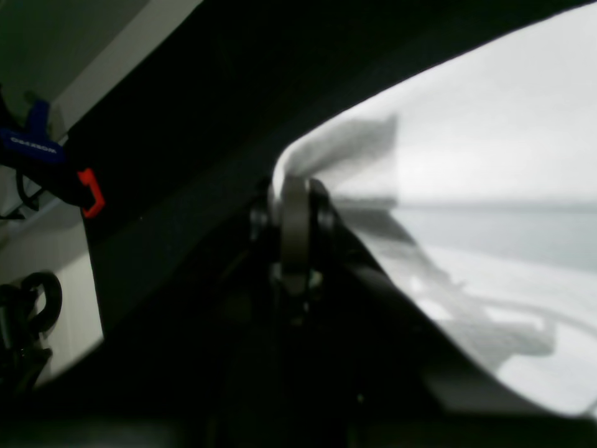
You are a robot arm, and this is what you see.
<question>Would you say the spot at pixel <53, 272> or the spot at pixel <525, 170> is farther from the camera?</question>
<answer>The spot at pixel <53, 272></answer>
<question>Would you say the spot at pixel <396, 206> or the spot at pixel <49, 257> is farther from the camera?</question>
<answer>The spot at pixel <49, 257></answer>
<question>Would you say the spot at pixel <392, 190> or the spot at pixel <55, 52> is farther from the camera?</question>
<answer>The spot at pixel <55, 52></answer>
<question>i need the depth for the spot at pixel <454, 175></question>
<answer>6.9 inches</answer>
